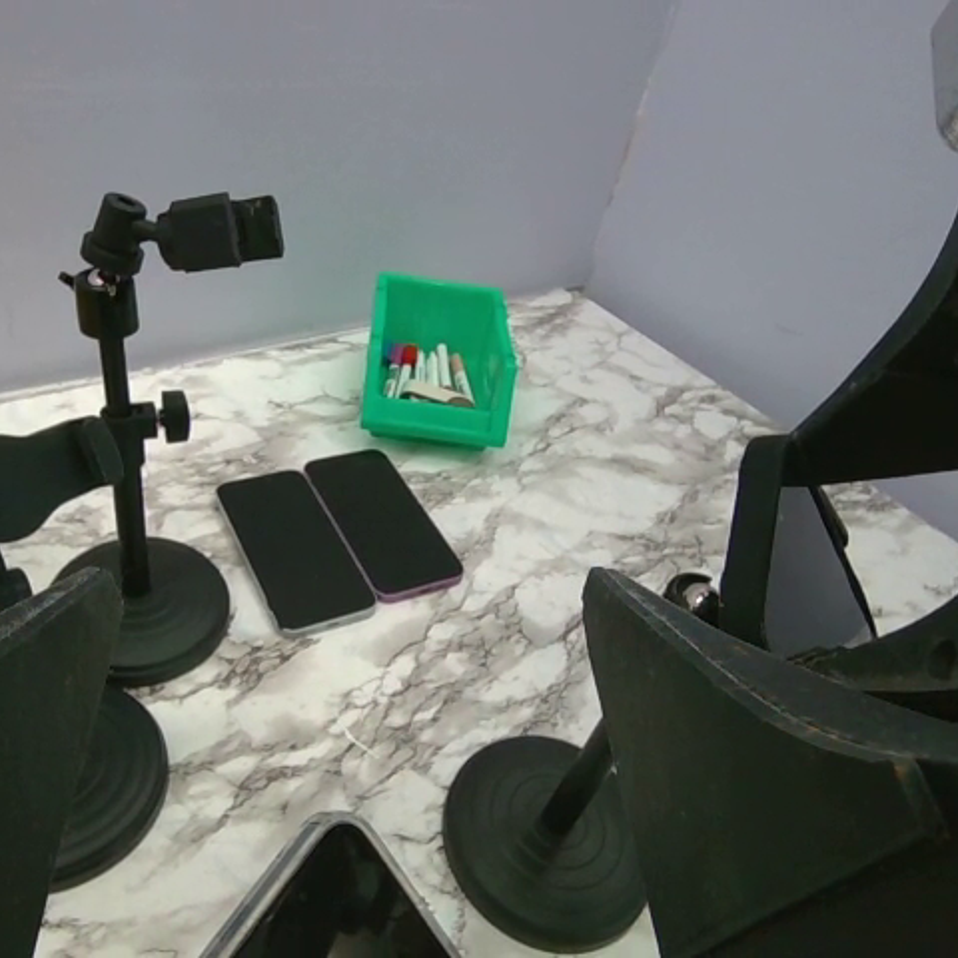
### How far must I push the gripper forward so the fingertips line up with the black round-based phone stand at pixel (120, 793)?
about 5.0 cm

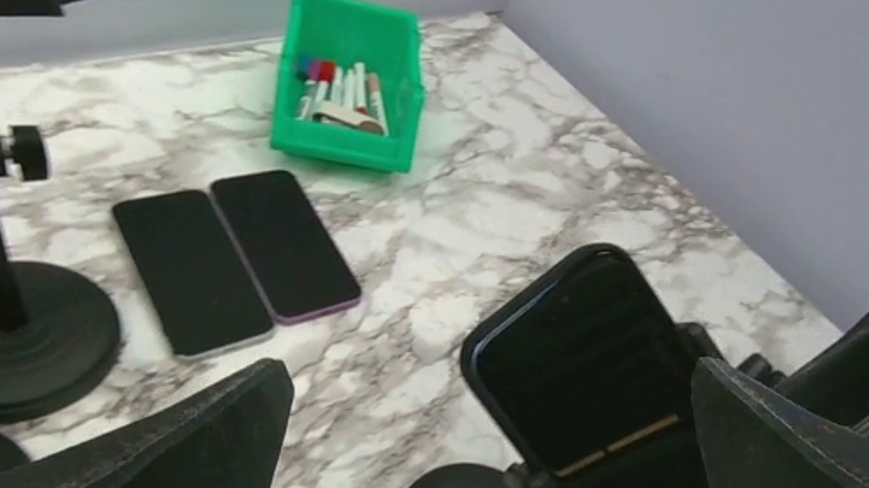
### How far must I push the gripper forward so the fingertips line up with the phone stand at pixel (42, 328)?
about 16.0 cm

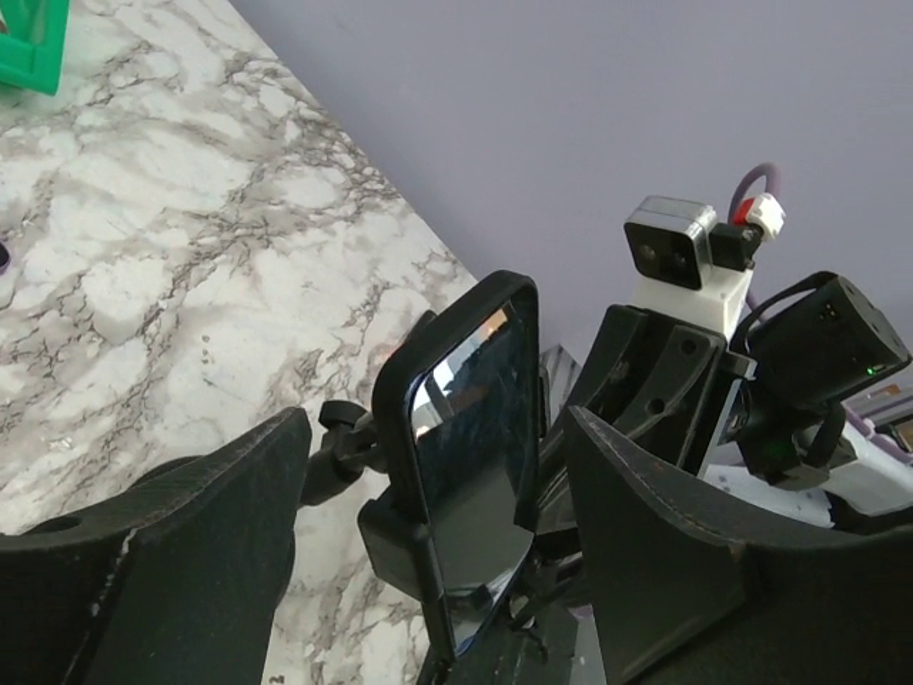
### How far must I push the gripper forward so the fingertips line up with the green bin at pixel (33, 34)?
about 32.9 cm

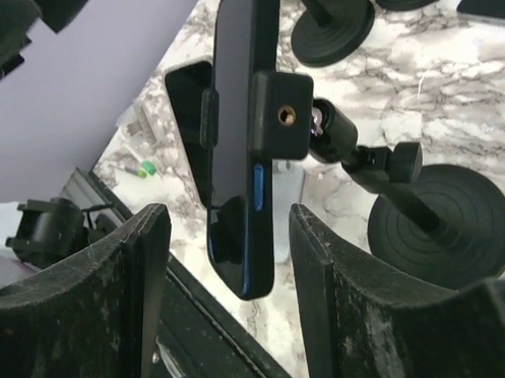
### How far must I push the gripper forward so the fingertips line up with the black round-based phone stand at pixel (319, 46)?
about 34.3 cm

